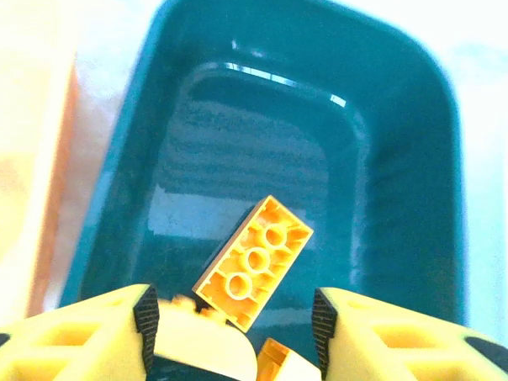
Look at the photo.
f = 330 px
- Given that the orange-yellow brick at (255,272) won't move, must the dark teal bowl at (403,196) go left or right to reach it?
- left
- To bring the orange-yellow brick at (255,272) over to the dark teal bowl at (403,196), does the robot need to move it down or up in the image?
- up
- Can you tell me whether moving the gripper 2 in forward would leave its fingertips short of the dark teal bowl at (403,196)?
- yes
